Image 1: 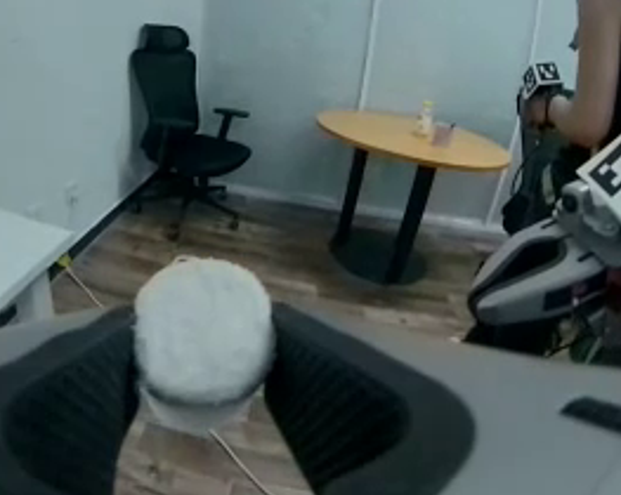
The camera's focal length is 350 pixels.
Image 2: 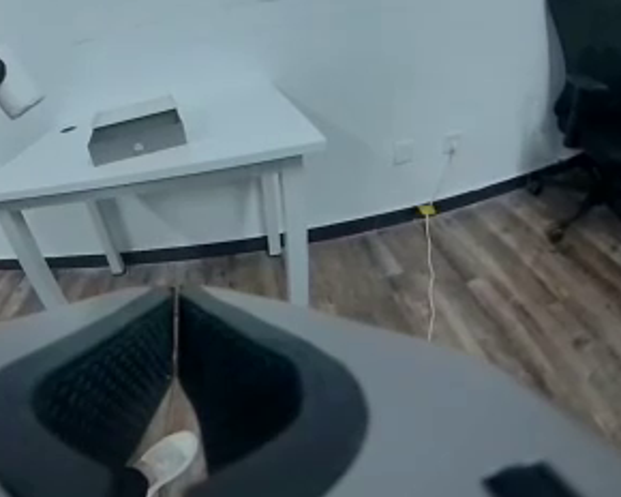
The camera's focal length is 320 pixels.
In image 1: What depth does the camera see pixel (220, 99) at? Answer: 218 cm.
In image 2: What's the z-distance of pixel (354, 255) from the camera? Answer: Looks like 149 cm.
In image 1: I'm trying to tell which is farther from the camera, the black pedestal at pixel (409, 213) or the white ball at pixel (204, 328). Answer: That's the black pedestal.
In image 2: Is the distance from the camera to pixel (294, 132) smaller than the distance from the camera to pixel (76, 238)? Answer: yes
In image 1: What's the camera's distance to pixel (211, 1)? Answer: Estimated at 183 cm.
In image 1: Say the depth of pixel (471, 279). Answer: Looks like 215 cm.
